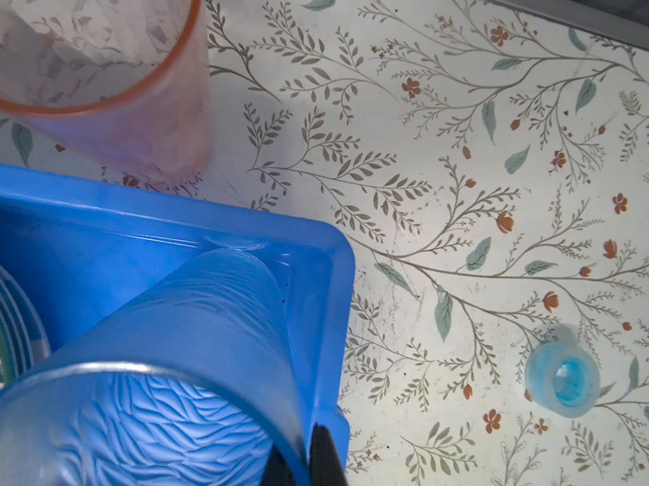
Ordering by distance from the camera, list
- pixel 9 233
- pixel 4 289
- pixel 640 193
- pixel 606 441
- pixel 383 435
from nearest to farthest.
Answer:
pixel 4 289
pixel 9 233
pixel 383 435
pixel 606 441
pixel 640 193

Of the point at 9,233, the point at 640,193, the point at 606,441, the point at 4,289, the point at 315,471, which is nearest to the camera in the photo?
the point at 315,471

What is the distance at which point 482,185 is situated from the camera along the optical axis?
281 mm

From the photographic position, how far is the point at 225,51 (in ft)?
0.78

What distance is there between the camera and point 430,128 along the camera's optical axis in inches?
10.75

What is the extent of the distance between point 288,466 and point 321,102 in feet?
0.76

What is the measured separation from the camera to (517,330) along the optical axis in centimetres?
28.0

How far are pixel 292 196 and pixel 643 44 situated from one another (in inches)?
14.52

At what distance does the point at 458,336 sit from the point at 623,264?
0.17 metres

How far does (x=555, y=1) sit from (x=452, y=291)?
27.3cm

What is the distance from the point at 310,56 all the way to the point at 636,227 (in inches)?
12.51

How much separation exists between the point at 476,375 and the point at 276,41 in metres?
0.28

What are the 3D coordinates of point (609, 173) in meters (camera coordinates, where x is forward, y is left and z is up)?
(0.311, -0.250, 0.057)

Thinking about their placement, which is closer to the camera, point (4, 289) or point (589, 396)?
point (4, 289)

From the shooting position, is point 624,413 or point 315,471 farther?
point 624,413

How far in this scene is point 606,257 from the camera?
0.30 meters

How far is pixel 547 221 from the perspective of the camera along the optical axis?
0.962 feet

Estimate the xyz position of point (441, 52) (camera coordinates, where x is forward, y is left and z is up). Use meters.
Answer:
(0.280, -0.093, 0.144)

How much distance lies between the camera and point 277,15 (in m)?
0.25

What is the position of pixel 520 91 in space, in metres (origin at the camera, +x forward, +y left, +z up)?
(0.295, -0.164, 0.119)

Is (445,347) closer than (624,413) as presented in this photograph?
Yes

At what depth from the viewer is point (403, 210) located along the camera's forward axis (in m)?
0.26

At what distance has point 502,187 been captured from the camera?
28.5 centimetres
